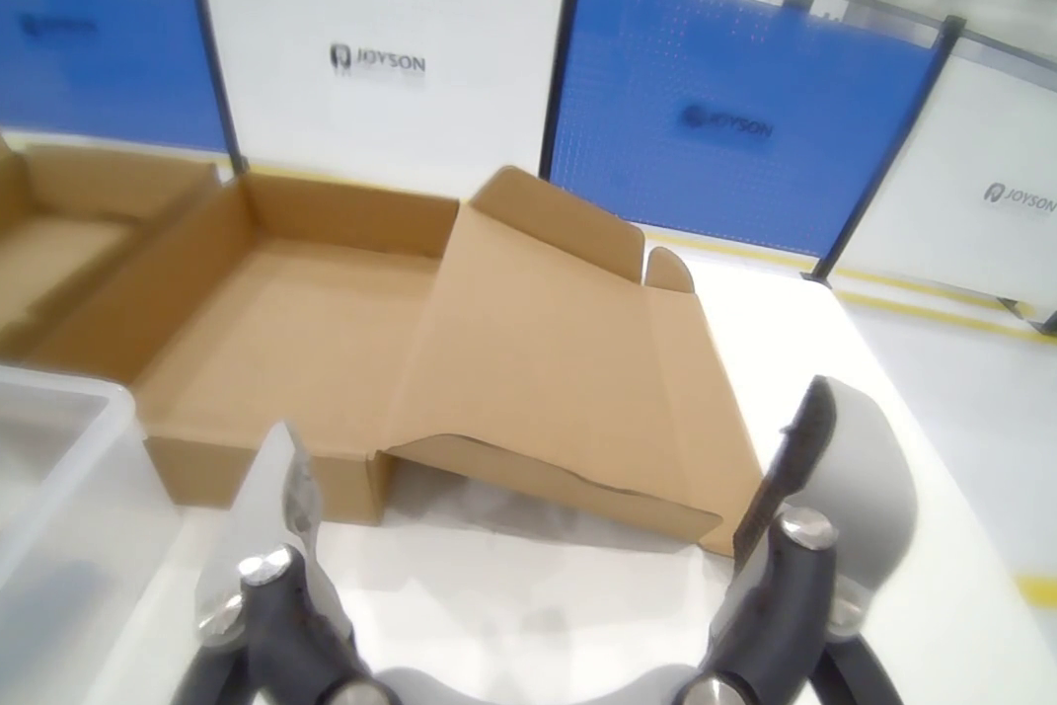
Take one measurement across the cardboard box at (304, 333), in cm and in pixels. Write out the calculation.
Physical size ~ 49.1 cm
Endpoints: (74, 314), (722, 369)
Size in pixels = sqrt((722 - 74)**2 + (369 - 314)**2) = 650 px
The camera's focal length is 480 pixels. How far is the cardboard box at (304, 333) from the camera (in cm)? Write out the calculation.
Depth = focal length * physical size / size in pixels = 480 * 49.1 / 650 = 36.3 cm
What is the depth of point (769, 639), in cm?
6.4
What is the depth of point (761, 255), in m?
2.489
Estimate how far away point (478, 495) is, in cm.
31.4
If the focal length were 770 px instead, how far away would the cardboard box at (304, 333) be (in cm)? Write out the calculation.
Depth = focal length * physical size / size in pixels = 770 * 49.1 / 650 = 58.2 cm
